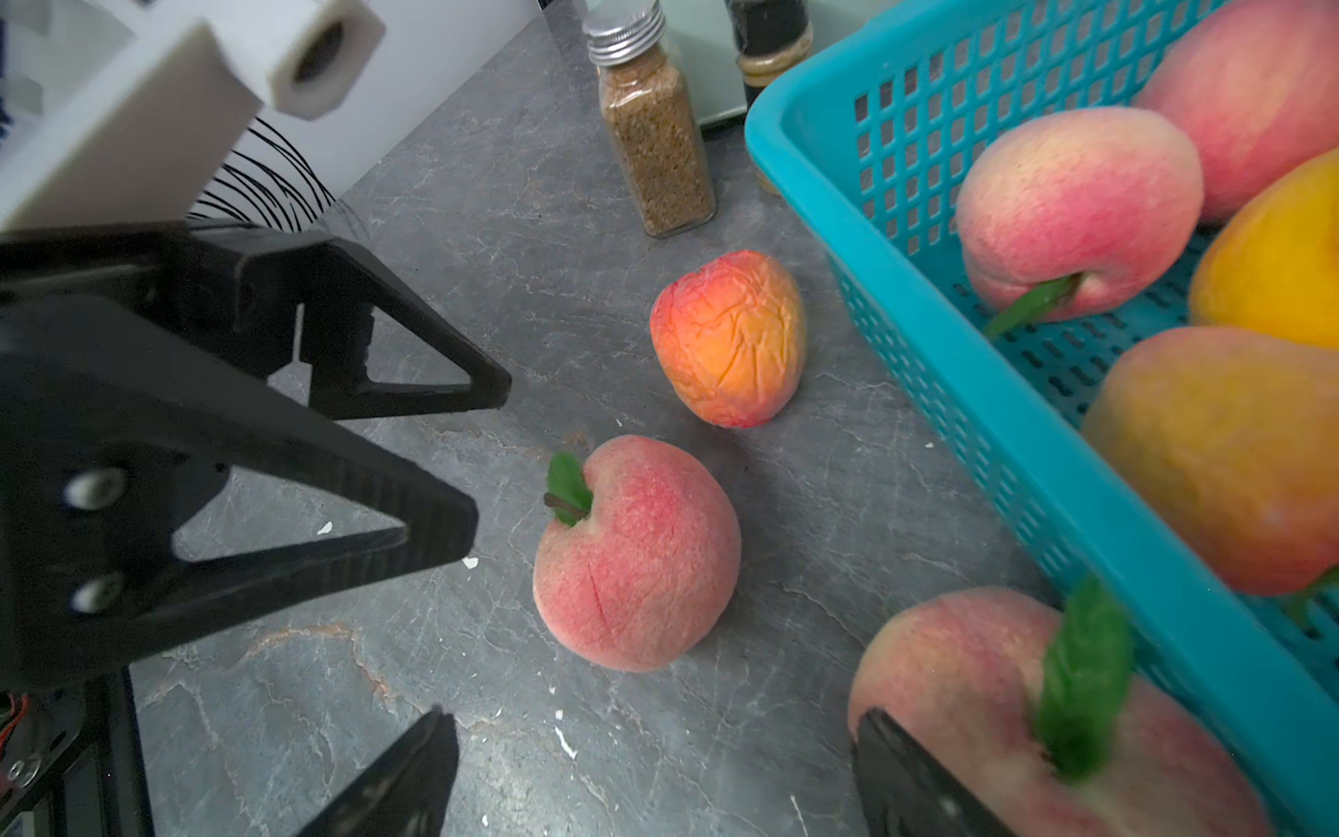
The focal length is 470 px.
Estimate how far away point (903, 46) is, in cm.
17.8
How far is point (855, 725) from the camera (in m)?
0.130
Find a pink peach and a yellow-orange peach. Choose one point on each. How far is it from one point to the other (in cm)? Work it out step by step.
Pink peach: pixel (1081, 196), depth ≈ 15.6 cm
Yellow-orange peach: pixel (727, 318), depth ≈ 18.7 cm
Offset in the image plane ≈ 11.8 cm
Depth offset = 18.7 - 15.6 = 3.1 cm
Total distance = √(offset in the image plane² + depth offset²) = √(11.8² + 3.1²) = 12.2 cm
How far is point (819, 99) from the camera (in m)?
0.181
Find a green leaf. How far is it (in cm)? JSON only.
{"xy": [1090, 655], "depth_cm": 9.8}
